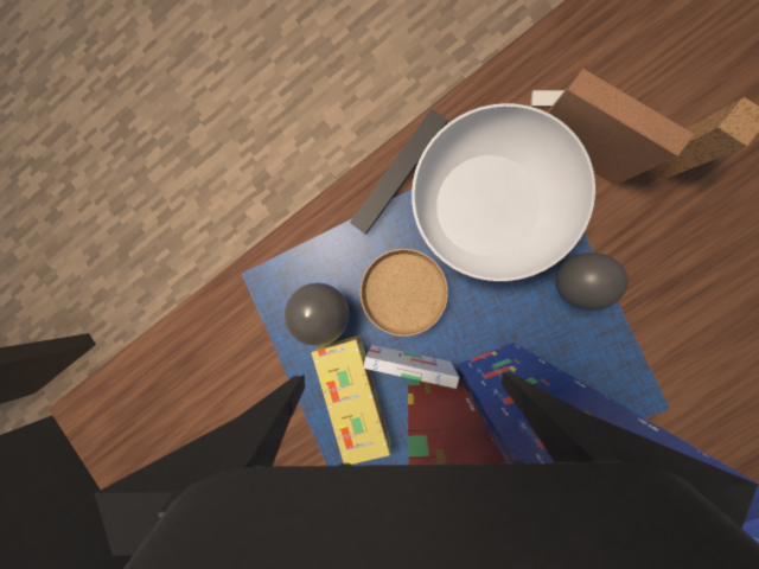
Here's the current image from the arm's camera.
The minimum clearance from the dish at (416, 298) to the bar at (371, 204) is 3 centimeters.
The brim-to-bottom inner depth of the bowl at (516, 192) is 4 centimeters.
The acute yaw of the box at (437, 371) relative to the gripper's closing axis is 11°.
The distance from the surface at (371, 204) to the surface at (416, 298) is 12 centimeters.
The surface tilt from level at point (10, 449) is 90°.
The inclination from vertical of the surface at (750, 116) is 90°.
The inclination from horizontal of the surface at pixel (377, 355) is 89°.
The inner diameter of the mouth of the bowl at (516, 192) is 16 centimeters.
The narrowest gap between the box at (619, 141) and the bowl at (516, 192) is 1 centimeter.
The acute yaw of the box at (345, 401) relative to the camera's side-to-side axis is 73°.
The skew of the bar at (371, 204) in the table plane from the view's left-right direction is 53°.
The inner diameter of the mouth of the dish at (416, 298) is 9 centimeters.
